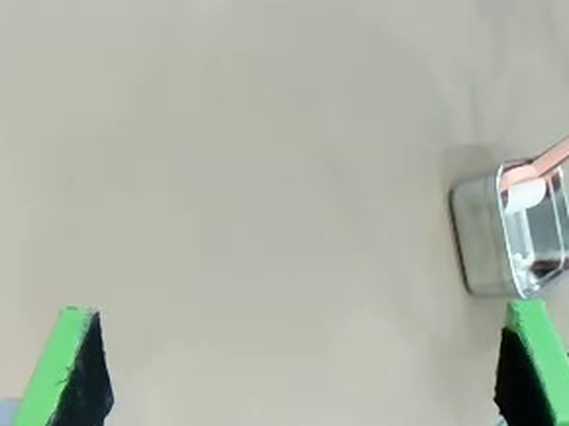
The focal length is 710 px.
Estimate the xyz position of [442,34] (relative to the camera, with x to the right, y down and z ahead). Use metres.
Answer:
(0.160, -0.178, 0.692)

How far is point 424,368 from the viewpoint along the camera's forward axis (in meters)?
0.573

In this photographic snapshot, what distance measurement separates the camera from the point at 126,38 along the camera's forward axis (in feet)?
1.279

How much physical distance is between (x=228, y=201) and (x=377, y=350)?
0.179 m

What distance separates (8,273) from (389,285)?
315 millimetres

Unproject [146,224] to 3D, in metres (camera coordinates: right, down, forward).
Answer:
(-0.075, 0.007, 0.385)

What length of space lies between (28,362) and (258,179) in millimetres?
196

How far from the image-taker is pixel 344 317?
50.4 cm

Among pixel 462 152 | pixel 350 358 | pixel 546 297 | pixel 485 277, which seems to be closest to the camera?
pixel 350 358

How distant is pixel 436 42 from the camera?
0.679 meters

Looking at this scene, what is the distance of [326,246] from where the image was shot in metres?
0.501

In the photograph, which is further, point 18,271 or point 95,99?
point 95,99

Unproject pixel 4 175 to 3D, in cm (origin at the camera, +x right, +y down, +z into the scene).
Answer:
(-13.4, -1.6, 32.4)

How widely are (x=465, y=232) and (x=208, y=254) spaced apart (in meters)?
0.301

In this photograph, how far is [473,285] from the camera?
63.8cm

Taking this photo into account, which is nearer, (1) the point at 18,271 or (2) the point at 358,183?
(1) the point at 18,271

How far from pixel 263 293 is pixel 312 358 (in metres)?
0.062

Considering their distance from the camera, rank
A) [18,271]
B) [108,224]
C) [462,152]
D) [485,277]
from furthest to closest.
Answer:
[462,152] → [485,277] → [108,224] → [18,271]

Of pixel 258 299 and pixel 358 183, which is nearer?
pixel 258 299

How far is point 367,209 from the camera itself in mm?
544

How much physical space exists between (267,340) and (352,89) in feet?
0.714

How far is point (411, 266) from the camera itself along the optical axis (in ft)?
1.897

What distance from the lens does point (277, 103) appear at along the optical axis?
482mm
